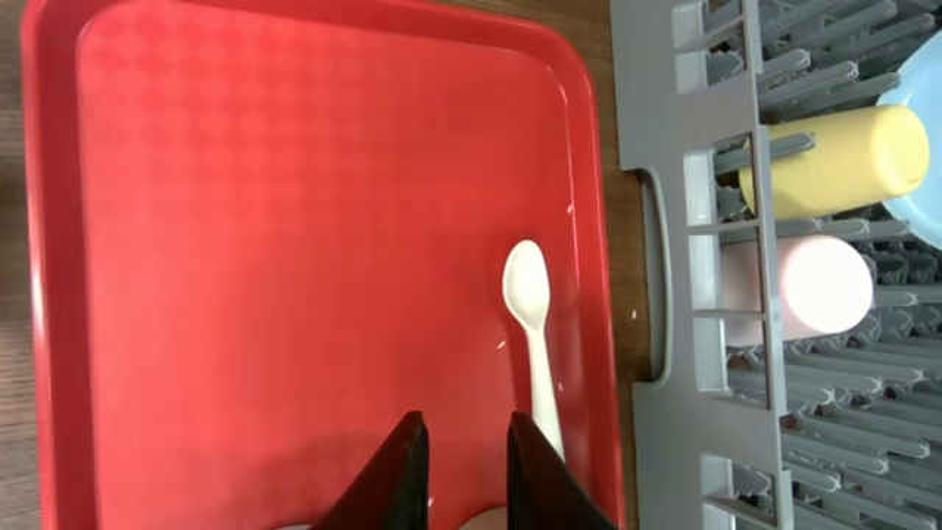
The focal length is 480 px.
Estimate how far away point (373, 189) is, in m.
0.272
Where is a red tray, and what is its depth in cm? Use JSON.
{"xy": [265, 221], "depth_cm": 24.9}
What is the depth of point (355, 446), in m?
0.261
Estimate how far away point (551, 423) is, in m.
0.298
